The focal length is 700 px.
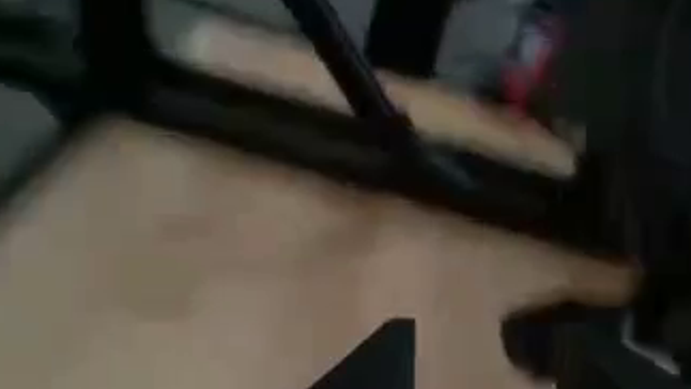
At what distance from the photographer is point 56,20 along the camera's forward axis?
53.2 cm

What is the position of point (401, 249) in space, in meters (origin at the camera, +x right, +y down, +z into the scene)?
(0.038, 0.036, 0.455)

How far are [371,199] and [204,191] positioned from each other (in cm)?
11.3

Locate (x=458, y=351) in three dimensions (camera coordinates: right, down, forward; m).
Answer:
(0.066, 0.091, 0.394)

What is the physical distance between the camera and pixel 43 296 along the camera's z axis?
0.374 m

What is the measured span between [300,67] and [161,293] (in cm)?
27.7

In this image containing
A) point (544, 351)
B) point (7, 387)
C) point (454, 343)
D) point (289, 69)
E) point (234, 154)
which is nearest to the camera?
point (544, 351)

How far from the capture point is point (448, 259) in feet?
1.500

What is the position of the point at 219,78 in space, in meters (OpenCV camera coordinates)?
(-0.093, -0.087, 0.539)

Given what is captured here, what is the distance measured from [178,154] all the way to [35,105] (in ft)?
0.356

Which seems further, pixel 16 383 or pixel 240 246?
pixel 240 246

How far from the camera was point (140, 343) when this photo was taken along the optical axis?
1.180 feet

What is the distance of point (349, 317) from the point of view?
39.9 centimetres

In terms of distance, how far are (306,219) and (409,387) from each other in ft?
1.225

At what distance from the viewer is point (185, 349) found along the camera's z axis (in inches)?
14.23

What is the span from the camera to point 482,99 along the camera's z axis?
2.146ft

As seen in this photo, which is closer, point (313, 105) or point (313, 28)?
point (313, 28)

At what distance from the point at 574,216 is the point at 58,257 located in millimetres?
339

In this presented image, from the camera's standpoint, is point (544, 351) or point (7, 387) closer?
point (544, 351)

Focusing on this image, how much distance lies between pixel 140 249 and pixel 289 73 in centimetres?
23.1

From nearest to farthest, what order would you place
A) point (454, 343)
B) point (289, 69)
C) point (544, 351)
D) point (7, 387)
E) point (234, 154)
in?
point (544, 351), point (7, 387), point (454, 343), point (234, 154), point (289, 69)

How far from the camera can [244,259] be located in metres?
0.421

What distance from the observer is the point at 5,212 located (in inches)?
16.41
